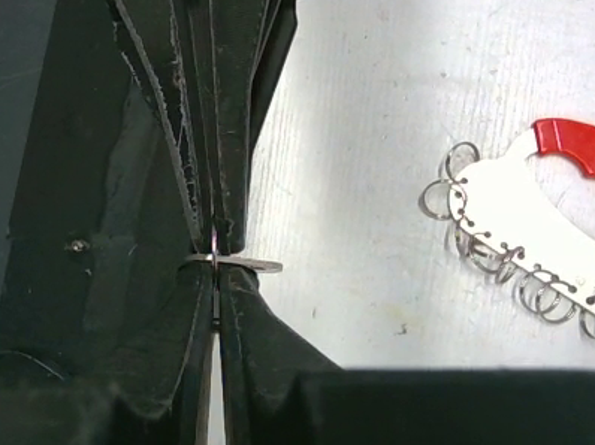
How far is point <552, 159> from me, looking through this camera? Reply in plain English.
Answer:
That's 0.338m.
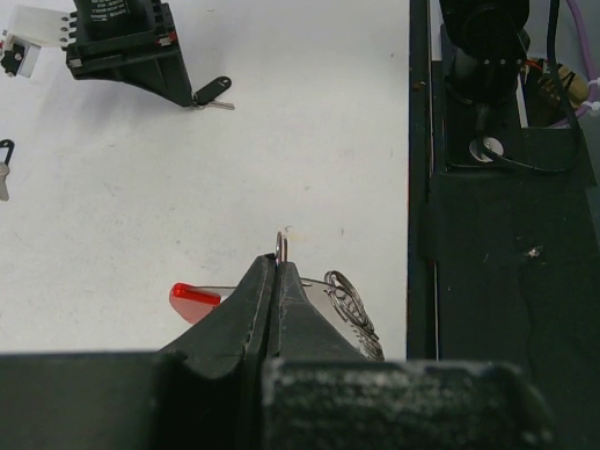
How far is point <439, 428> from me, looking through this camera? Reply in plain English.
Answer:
That's 0.031m.
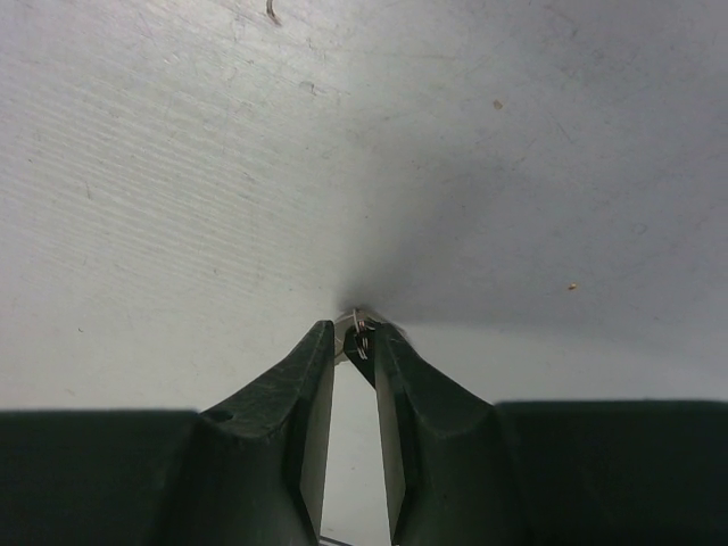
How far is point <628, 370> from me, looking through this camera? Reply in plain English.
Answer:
That's 0.161m.
